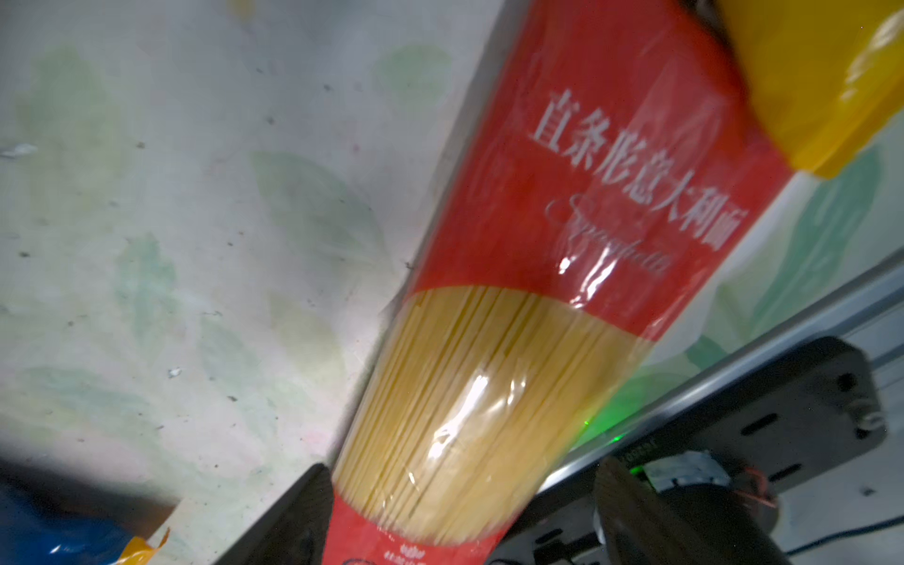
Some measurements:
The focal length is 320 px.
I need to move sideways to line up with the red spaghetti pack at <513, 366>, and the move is 18 mm to the right.
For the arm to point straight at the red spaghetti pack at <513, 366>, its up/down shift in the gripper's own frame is 25 mm up.
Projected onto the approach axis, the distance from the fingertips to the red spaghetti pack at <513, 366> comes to 17 mm.
